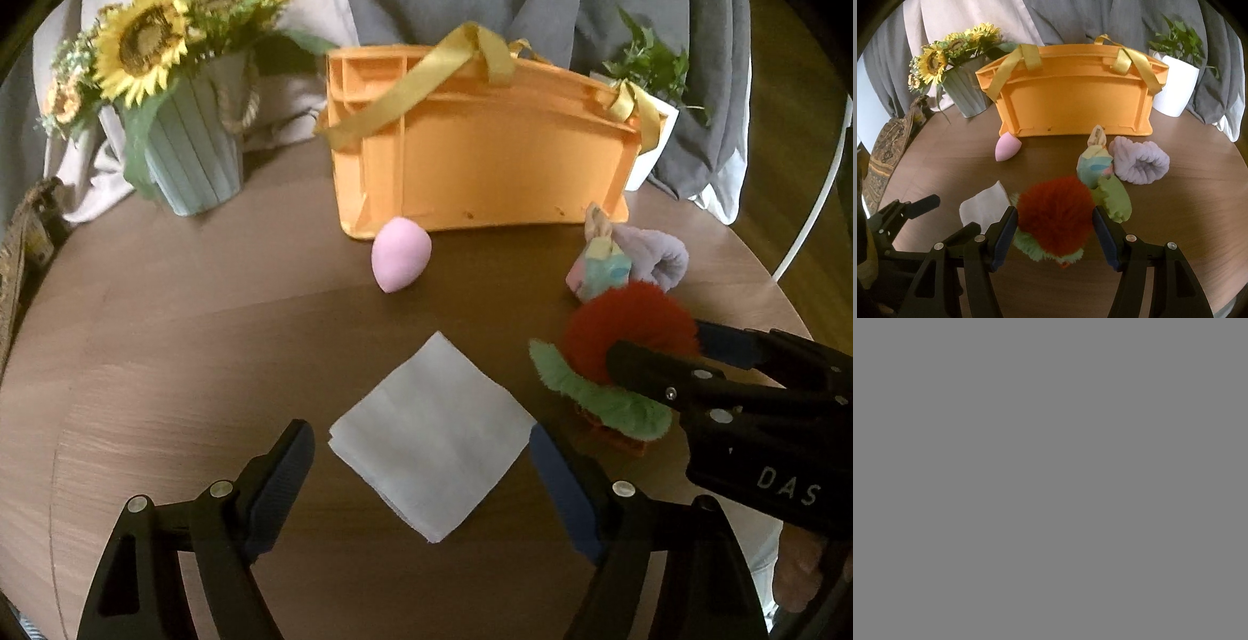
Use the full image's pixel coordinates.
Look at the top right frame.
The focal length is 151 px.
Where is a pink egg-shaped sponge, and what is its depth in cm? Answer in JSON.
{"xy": [1006, 148], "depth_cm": 22.5}
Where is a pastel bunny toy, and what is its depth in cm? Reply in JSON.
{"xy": [1095, 164], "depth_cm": 16.9}
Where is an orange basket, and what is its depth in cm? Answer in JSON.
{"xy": [1072, 98], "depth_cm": 20.5}
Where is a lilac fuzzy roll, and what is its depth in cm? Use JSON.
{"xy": [1141, 162], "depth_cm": 16.4}
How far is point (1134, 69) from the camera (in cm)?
14.3
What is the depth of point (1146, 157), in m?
0.150
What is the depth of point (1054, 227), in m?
0.104
